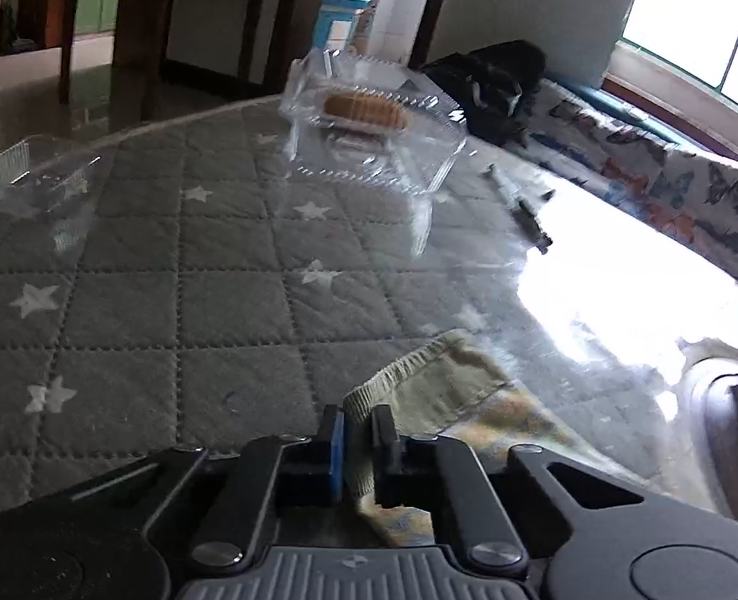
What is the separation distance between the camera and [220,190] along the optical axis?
304 millimetres

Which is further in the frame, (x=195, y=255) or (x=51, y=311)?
(x=195, y=255)

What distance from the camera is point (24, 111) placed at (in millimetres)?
1967

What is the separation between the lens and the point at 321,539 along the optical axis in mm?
139

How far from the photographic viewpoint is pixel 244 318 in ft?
0.712

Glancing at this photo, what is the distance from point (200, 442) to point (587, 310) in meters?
0.263

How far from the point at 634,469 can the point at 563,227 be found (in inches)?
10.38

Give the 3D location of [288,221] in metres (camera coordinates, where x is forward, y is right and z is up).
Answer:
(0.294, -0.050, 0.049)

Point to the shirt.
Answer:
(418, 370)

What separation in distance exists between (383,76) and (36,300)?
12.74 inches

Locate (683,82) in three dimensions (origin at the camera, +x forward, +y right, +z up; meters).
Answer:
(1.963, 1.701, 1.165)

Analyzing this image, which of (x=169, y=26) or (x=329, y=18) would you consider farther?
(x=329, y=18)

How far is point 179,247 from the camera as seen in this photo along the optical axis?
246mm

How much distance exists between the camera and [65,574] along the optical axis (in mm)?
47

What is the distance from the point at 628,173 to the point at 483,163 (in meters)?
1.440

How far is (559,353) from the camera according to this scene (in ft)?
0.851

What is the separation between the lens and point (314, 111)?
31.9 centimetres
